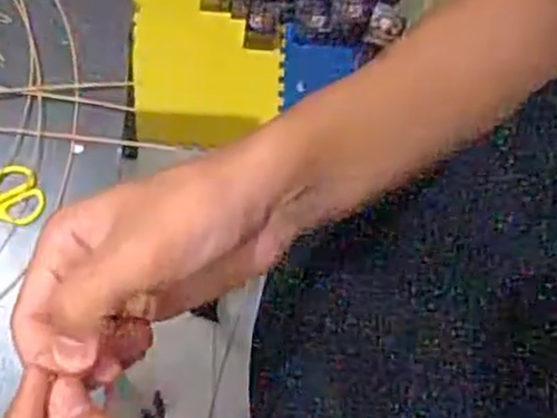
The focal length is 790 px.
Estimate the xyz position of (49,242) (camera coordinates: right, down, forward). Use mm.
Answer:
(-99, 14, 328)

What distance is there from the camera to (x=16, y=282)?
668 millimetres

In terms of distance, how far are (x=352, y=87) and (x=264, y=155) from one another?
0.247 ft

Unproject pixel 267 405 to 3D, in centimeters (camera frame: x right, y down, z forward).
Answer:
(-0.9, 13.3, 53.9)

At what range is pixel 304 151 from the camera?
359 millimetres

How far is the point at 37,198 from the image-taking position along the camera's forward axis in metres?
0.684

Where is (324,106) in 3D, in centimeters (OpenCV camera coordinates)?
(2.1, -4.9, 38.0)

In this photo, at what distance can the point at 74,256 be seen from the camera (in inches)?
12.60

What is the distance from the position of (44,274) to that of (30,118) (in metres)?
0.414

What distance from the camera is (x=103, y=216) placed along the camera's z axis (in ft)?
1.058

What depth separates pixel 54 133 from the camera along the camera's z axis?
27.75 inches

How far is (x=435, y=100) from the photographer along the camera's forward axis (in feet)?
1.349

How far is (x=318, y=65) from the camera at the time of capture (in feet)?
5.072

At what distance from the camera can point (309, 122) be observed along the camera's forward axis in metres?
0.367
